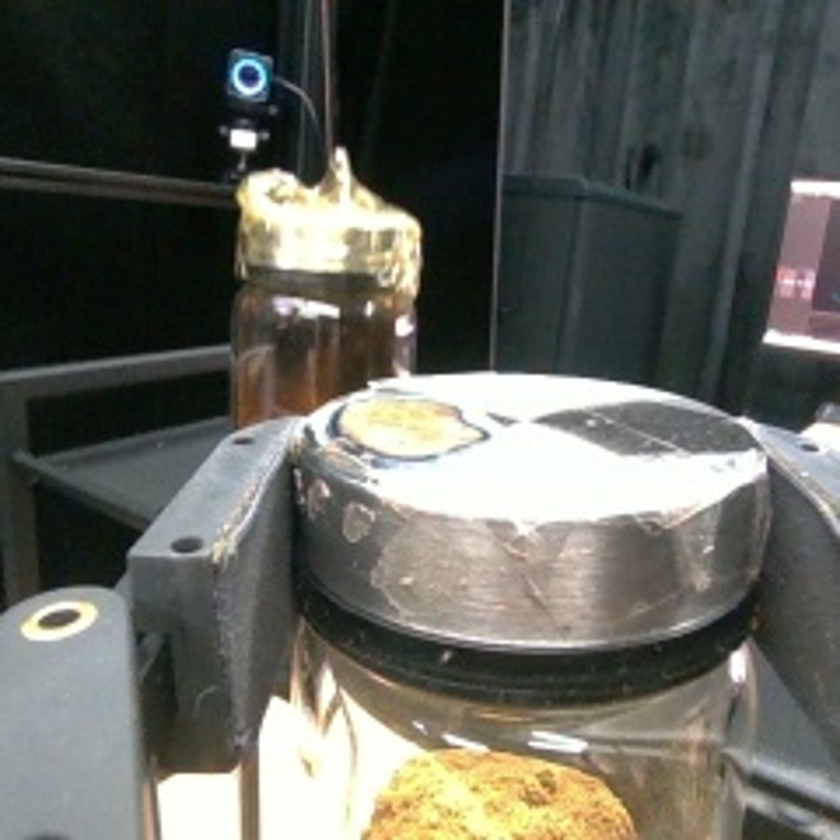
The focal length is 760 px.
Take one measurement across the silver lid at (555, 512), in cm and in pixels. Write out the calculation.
True size ≈ 5.1 cm
Endpoints: (302, 512), (768, 512)
Size in the image = 768 - 302 = 466 px
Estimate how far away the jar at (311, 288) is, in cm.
21.8
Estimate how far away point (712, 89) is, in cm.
199.1
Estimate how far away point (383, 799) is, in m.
0.079
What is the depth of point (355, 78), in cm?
140.1
